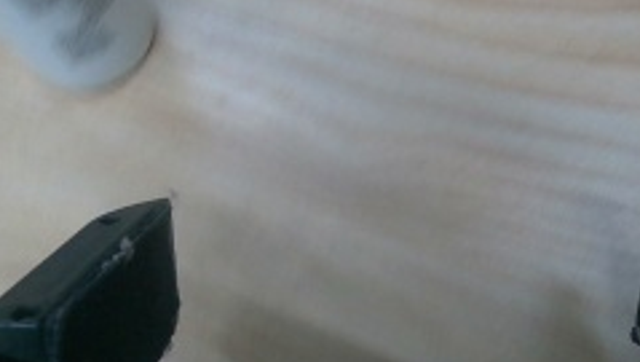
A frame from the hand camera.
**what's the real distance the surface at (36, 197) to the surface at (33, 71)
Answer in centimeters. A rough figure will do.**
approx. 3 centimeters

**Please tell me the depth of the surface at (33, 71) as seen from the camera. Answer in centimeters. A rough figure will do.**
approx. 14 centimeters

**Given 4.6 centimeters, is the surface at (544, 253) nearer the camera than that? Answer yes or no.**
no

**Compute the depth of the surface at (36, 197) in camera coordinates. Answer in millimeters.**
approx. 128 millimeters

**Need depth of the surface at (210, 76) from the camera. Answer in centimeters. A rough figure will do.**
approx. 14 centimeters

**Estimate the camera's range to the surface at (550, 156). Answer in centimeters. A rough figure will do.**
approx. 12 centimeters

